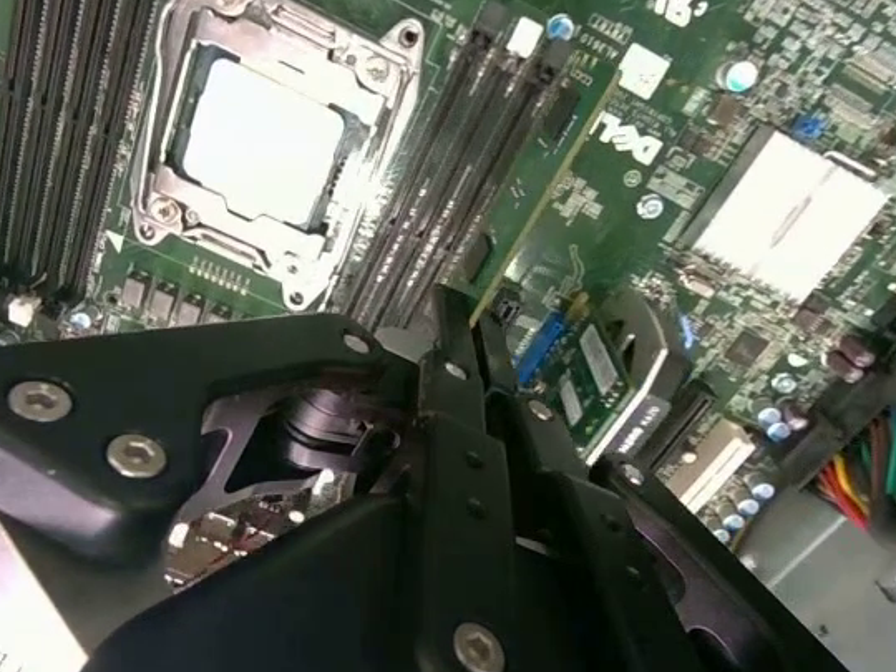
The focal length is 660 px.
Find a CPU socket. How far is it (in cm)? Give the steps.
Location: (277, 112)
Edge pixels: (237, 261), (302, 6)
Apparent size = sqrt((302 - 237)^2 + (261 - 6)^2) = 263 px
Real size: about 8.3 cm
Distance = focal length * real size / apparent size = 660 * 8.3 / 263 = 20.8 cm
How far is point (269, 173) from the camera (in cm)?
20.9
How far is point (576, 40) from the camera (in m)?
0.19
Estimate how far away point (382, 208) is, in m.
0.22
